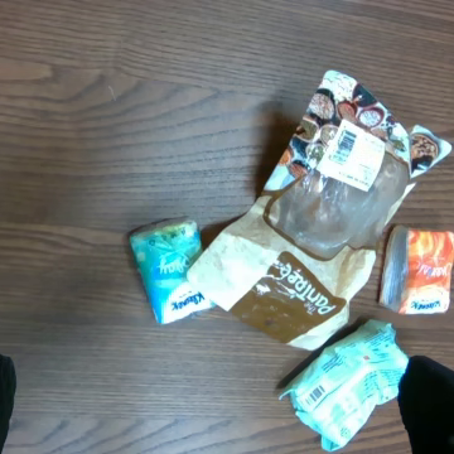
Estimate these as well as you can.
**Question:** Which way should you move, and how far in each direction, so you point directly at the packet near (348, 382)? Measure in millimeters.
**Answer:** 128 mm right; 208 mm down

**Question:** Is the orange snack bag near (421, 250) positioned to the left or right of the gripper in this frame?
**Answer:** Right

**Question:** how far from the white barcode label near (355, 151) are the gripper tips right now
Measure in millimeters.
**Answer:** 244 mm

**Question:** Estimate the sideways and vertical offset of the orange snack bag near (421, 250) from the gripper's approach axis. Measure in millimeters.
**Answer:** 188 mm right; 99 mm down

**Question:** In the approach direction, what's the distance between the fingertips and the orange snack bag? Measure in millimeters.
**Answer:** 237 mm

